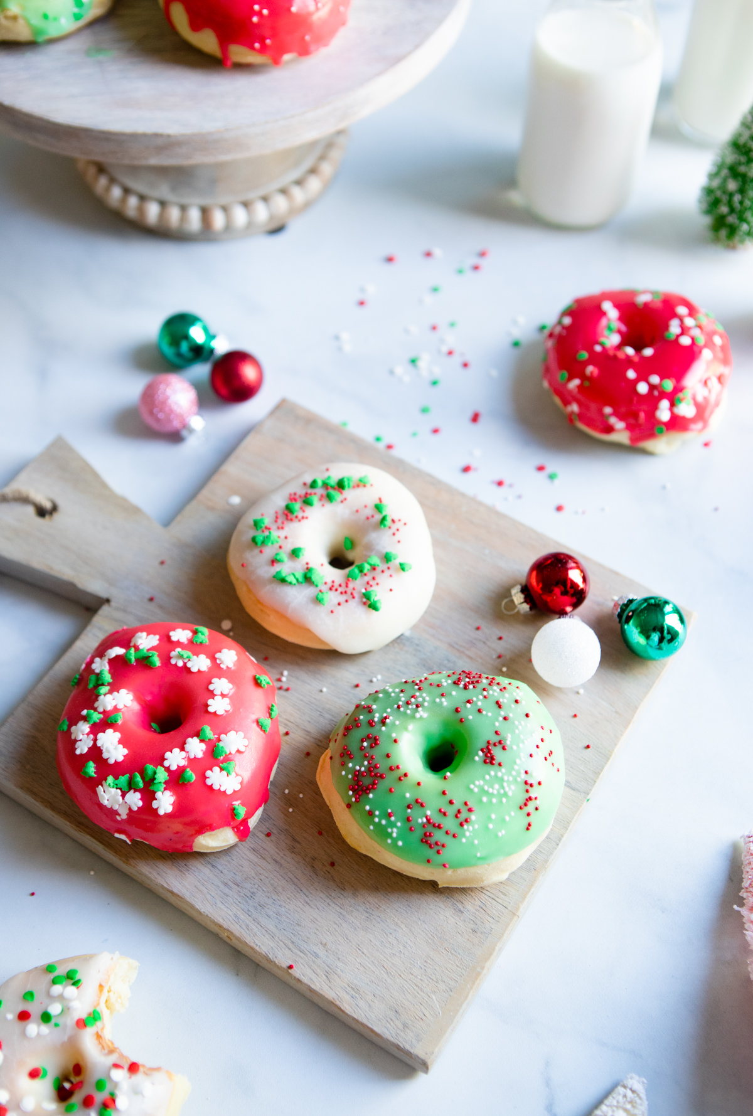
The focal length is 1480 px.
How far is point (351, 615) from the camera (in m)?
0.55
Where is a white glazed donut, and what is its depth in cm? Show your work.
Pixel: (335, 559)
Endpoints: (228, 561), (433, 557)
Span in the image = √((433 − 228)² + (561 − 557)²) = 205 px
Physical span ≈ 7.8 cm
Distance = focal length × physical span / span in the image = 1480 × 7.8 / 205 = 56.3 cm
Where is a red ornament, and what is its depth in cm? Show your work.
Pixel: (552, 585)
Endpoints: (513, 600), (586, 573)
Span in the image = √((586 − 513)² + (600 − 573)²) = 78 px
Physical span ≈ 3.0 cm
Distance = focal length × physical span / span in the image = 1480 × 3.0 / 78 = 56.9 cm
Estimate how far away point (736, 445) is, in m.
0.64
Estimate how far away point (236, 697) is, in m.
0.53
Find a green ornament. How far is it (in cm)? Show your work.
Pixel: (651, 626)
Endpoints: (616, 605), (682, 645)
Span in the image = √((682 − 616)² + (645 − 605)²) = 77 px
Physical span ≈ 2.9 cm
Distance = focal length × physical span / span in the image = 1480 × 2.9 / 77 = 55.7 cm
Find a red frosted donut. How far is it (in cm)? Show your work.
Pixel: (170, 738)
Endpoints: (137, 628), (204, 852)
Span in the image = √((204 − 137)² + (852 − 628)²) = 234 px
Physical span ≈ 8.3 cm
Distance = focal length × physical span / span in the image = 1480 × 8.3 / 234 = 52.5 cm
